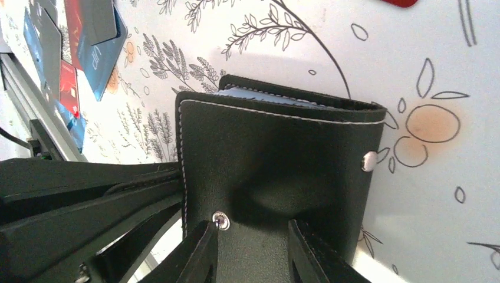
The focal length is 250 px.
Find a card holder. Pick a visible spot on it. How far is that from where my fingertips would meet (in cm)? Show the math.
Where the fingertips would meet: pixel (256, 233), depth: about 9.5 cm
Card holder: pixel (276, 153), depth: about 8.6 cm
Forward = object depth - fingertip depth = 8.6 - 9.5 = -0.9 cm
Right of the fingertips: about 0.7 cm
Down from the fingertips: about -3.1 cm
Total distance = sqrt(forward^2 + right^2 + down^2) = sqrt((-0.9)^2 + 0.7^2 + (-3.1)^2) = 3.3 cm
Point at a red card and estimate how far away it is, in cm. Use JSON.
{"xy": [68, 94], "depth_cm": 27.0}
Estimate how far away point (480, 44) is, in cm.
6.3
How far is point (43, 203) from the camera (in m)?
0.095
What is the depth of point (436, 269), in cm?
7.9
